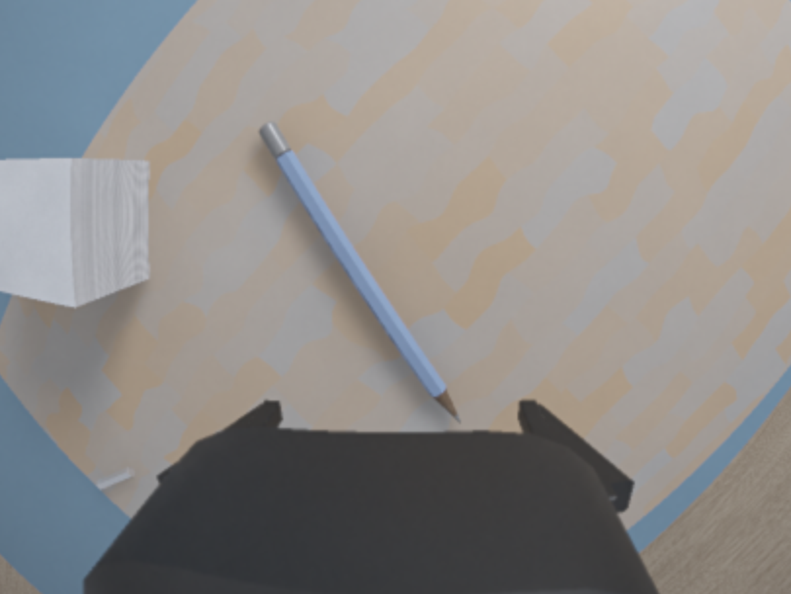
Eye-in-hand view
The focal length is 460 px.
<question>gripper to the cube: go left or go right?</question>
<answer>Left.</answer>
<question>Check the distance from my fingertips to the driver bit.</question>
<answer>0.181 m.</answer>
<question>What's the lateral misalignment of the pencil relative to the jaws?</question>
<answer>0.018 m to the left.</answer>
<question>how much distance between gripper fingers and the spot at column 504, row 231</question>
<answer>0.079 m.</answer>
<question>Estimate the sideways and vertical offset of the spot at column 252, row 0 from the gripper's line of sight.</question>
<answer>0.062 m to the left, 0.146 m up.</answer>
